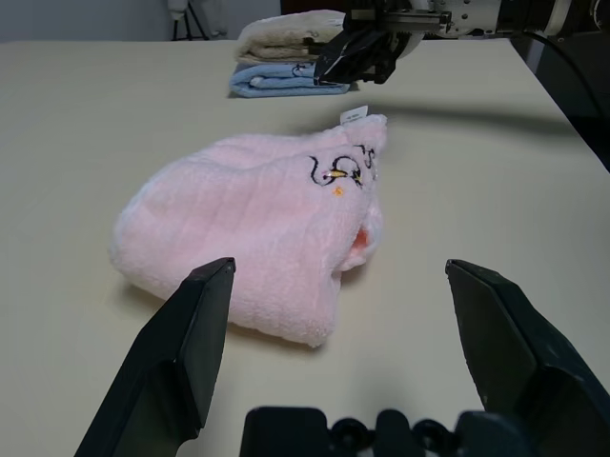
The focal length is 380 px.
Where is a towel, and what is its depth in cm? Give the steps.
Location: (287, 205)
Edge pixels: (156, 175), (377, 240)
Apparent size = √((377 − 156)² + (240 − 175)²) = 230 px
Actual size ≈ 13.4 cm
Depth = focal length × actual size ÷ apparent size = 380 × 13.4 ÷ 230 = 22.1 cm
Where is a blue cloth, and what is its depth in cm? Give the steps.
Location: (268, 80)
Edge pixels: (288, 64), (290, 95)
Apparent size = √((290 − 288)² + (95 − 64)²) = 31 px
Actual size ≈ 3.9 cm
Depth = focal length × actual size ÷ apparent size = 380 × 3.9 ÷ 31 = 47.8 cm
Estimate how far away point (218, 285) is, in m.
0.11
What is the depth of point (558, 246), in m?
0.24
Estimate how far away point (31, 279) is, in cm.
24.4
